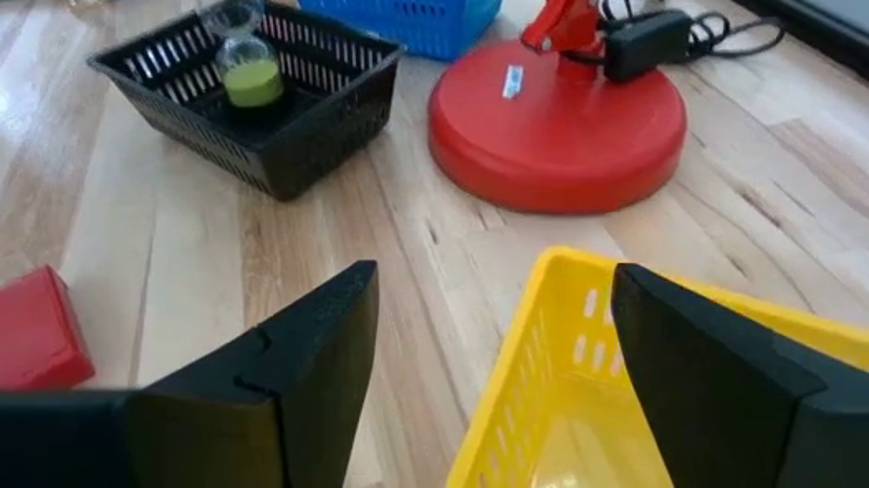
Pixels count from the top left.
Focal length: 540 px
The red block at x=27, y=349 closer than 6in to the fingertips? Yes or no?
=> No
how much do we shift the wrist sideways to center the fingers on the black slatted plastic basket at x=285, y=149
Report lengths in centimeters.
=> Roughly 8.7cm to the left for the black slatted plastic basket at x=285, y=149.
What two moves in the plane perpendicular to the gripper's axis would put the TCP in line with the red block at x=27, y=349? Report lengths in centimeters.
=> Aligning the claw with the red block at x=27, y=349 in gripper coordinates takes 17.8cm to the left and 7.8cm down.
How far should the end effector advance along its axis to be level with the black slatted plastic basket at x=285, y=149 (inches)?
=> 5.9in forward.
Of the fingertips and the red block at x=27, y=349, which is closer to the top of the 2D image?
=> The fingertips are closer to the top edge than the red block at x=27, y=349.
